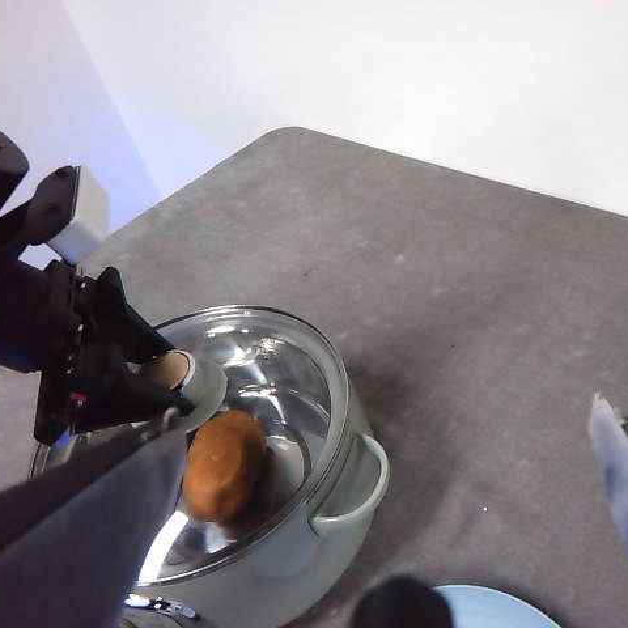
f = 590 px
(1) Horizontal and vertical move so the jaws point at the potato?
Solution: Left 12.7 cm, then down 19.9 cm.
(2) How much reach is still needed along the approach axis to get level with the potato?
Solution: Around 26.3 cm.
